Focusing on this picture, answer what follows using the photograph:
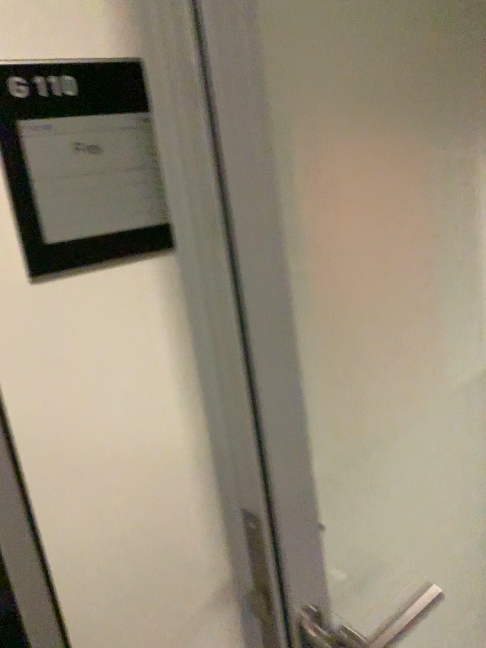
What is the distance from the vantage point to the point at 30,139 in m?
0.56

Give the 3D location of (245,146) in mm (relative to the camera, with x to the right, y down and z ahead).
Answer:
(4, -165, 529)

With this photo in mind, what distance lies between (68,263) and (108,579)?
40 centimetres

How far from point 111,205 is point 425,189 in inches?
21.8

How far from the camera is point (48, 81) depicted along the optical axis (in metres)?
0.56

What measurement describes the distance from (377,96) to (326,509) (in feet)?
2.21

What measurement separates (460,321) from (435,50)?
18.7 inches

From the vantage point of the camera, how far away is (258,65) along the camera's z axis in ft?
1.87

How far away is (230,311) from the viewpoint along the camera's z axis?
57 centimetres

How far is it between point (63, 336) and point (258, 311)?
8.7 inches

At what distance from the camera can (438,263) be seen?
3.17 feet

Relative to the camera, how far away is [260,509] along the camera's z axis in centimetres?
62

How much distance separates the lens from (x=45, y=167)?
0.57 metres

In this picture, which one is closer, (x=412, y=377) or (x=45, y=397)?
(x=45, y=397)

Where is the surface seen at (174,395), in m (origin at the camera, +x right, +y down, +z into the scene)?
(-0.08, 0.10, 0.69)

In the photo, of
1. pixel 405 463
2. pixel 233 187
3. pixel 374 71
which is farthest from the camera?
pixel 405 463

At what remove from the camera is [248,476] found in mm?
621

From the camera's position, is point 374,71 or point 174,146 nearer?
point 174,146

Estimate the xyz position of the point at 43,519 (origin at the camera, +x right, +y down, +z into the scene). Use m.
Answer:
(-0.22, 0.23, 0.61)

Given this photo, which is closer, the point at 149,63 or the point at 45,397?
the point at 149,63

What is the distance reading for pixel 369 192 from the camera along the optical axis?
85 centimetres

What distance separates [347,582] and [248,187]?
2.49 feet

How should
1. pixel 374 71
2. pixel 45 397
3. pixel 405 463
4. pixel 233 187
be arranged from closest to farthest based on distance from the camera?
pixel 233 187 → pixel 45 397 → pixel 374 71 → pixel 405 463
